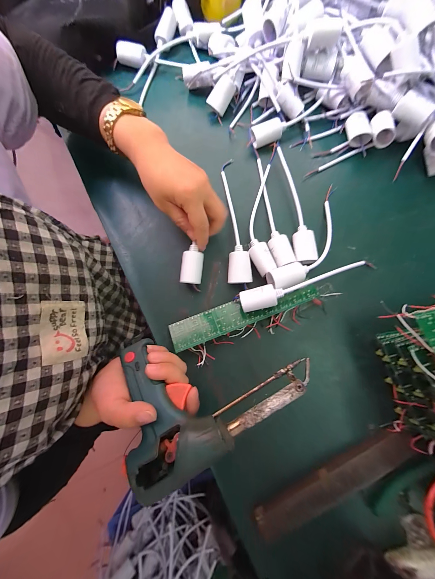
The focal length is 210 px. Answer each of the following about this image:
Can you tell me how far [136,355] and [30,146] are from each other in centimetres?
75.9

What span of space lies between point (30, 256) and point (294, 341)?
0.31 m

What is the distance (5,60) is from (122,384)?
364mm

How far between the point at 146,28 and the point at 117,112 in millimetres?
262

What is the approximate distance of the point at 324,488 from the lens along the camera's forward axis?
0.782ft

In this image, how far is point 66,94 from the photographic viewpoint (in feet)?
0.79

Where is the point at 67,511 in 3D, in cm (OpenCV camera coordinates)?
(-76.0, 112.6, 106.4)

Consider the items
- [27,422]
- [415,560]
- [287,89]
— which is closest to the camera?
[27,422]

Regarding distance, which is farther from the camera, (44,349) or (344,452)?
(344,452)

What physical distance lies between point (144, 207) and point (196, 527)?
0.66 meters

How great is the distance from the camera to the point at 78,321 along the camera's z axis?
0.727ft

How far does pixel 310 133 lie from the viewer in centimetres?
34.4

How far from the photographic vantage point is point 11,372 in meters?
0.17

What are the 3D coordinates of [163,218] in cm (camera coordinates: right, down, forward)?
(-8.3, -11.1, 32.5)

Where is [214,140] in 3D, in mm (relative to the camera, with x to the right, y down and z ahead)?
(-4, -252, 354)

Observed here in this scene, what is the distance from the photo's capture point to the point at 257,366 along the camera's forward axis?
279 millimetres

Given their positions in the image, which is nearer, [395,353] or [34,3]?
[395,353]

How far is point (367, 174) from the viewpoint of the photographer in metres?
0.33

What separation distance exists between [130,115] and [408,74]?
368 millimetres

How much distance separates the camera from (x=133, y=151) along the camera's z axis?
0.24 meters

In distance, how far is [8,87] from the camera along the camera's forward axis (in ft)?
0.73

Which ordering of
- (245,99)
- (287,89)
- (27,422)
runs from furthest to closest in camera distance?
1. (245,99)
2. (287,89)
3. (27,422)

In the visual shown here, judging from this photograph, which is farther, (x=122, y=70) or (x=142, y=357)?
(x=122, y=70)
